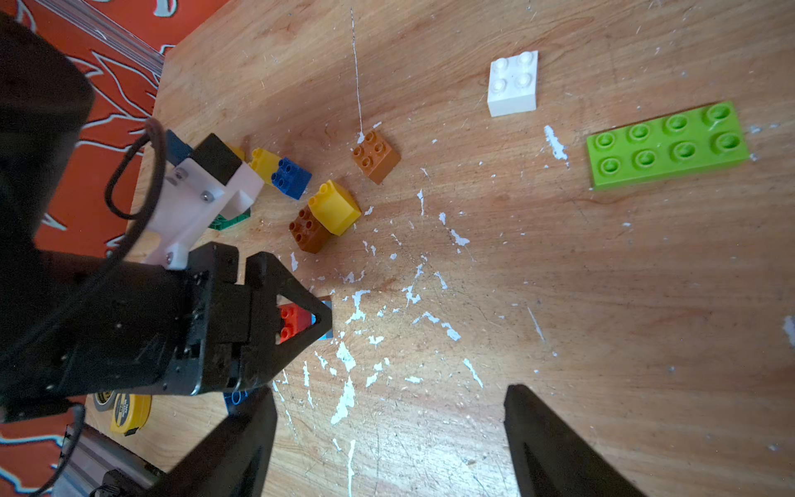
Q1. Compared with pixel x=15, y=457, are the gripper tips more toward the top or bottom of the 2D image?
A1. Top

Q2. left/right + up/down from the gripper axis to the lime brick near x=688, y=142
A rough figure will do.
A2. Right: 160mm, then up: 66mm

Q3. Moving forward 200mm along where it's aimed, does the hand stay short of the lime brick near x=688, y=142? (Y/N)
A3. N

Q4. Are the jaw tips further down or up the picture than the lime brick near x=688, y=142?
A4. Down

